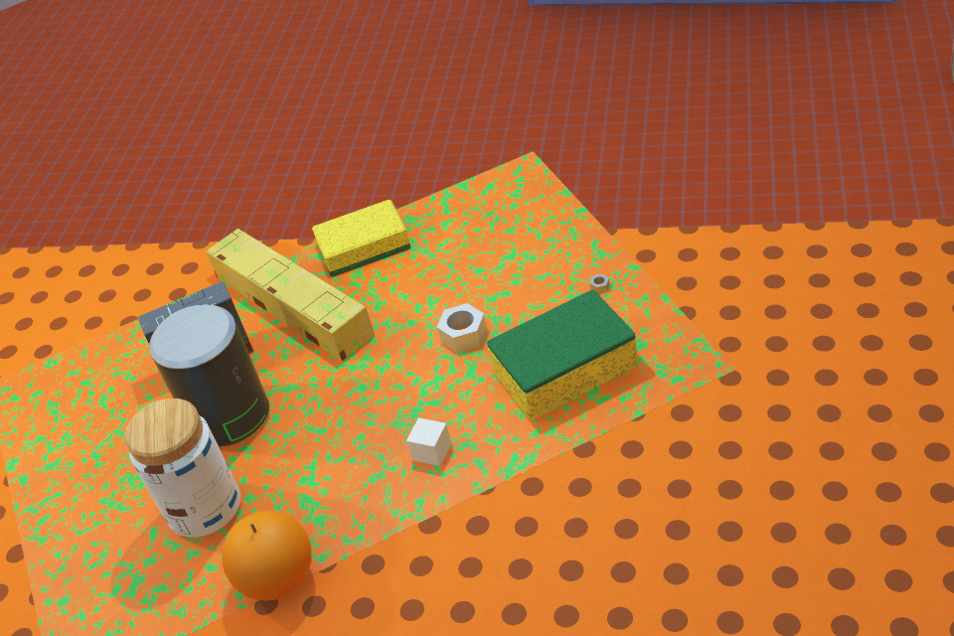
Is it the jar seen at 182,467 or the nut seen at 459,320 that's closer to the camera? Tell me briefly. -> That's the jar.
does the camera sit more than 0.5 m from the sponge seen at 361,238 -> yes
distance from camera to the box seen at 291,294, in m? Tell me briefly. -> Roughly 1.133 m.
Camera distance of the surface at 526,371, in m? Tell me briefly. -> 1.009 m or so.
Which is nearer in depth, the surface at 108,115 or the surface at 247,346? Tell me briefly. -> The surface at 247,346 sits closer.
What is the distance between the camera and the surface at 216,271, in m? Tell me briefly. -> It's about 1.219 m away.
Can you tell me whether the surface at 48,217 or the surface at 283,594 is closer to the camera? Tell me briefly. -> The surface at 283,594 is nearer the lens.
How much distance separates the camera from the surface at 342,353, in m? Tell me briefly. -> Somewhere near 1.108 m.
